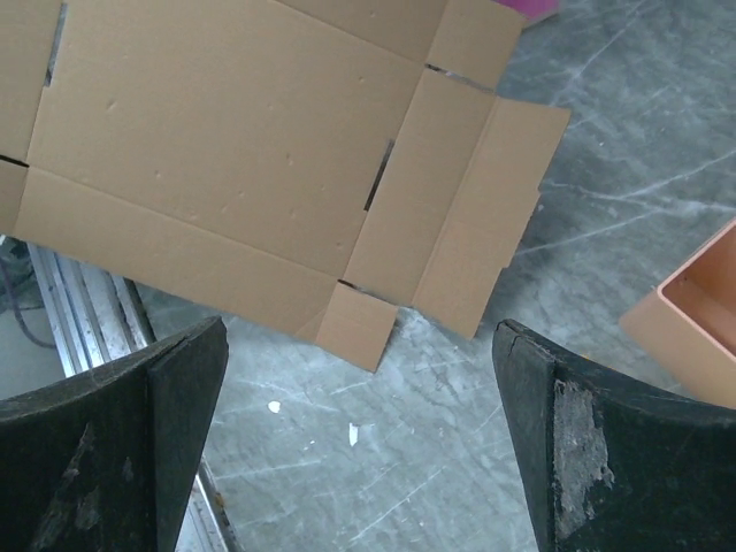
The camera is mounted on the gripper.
What is the distance between the camera and the spot at pixel x=534, y=521? Use cm.
11.1 cm.
More than 80 cm between the camera and the spot at pixel x=321, y=58? (Y/N)
N.
Compute the norm of the vector from the spot at pixel x=534, y=521 to the spot at pixel x=45, y=431. Use cm.
10.6 cm.
